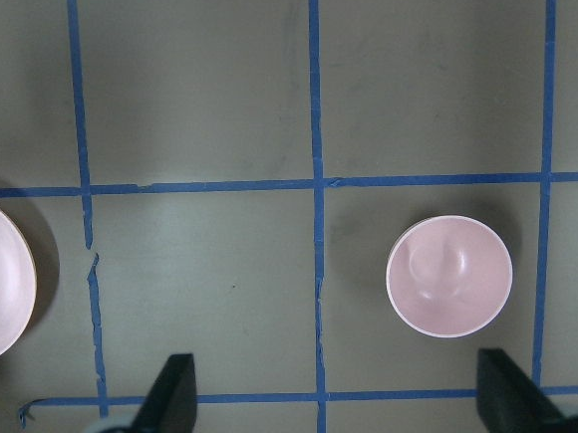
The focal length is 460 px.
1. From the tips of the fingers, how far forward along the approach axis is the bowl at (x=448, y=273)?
around 32.4cm
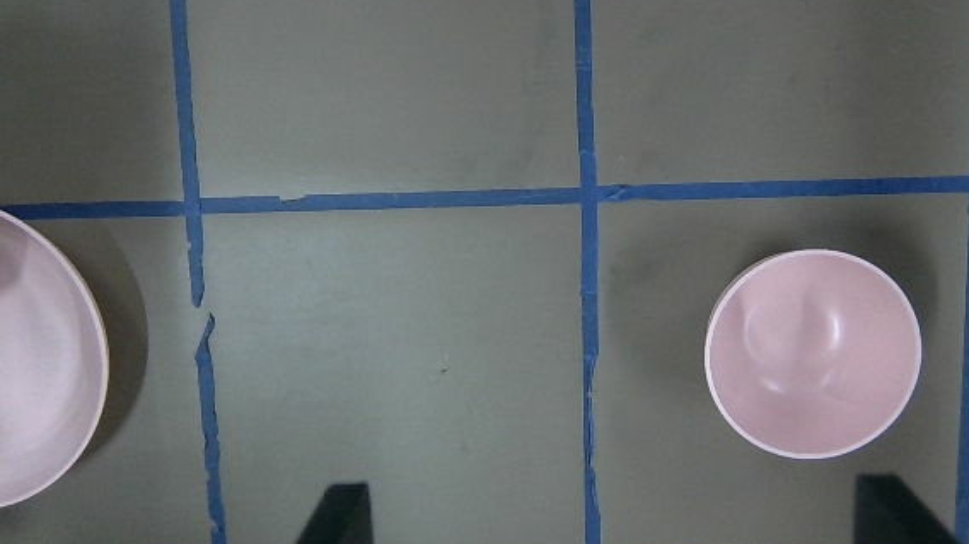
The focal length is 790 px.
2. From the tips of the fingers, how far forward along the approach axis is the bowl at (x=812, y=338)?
around 32.4cm
